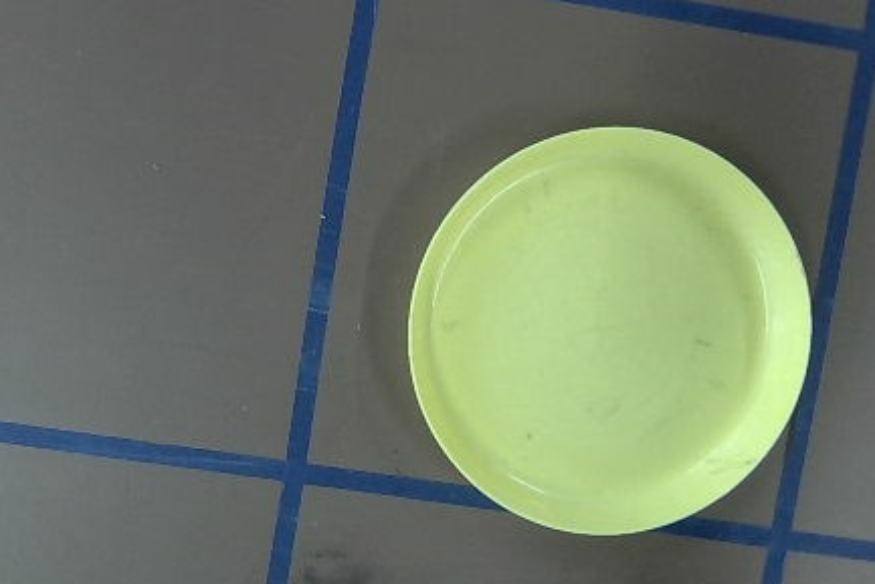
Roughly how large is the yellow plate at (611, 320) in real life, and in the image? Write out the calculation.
Physical size ≈ 18.5 cm
Opposite edges: (609, 128), (609, 532)
Size in pixels = 532 - 128 = 404 px
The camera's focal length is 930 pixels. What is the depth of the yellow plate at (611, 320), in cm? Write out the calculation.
Depth = focal length * physical size / size in pixels = 930 * 18.5 / 404 = 42.6 cm
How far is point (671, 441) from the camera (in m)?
0.440
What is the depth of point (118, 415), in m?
0.431
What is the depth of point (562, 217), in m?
0.429
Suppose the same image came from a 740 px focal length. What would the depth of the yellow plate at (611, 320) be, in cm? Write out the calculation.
Depth = focal length * physical size / size in pixels = 740 * 18.5 / 404 = 33.9 cm
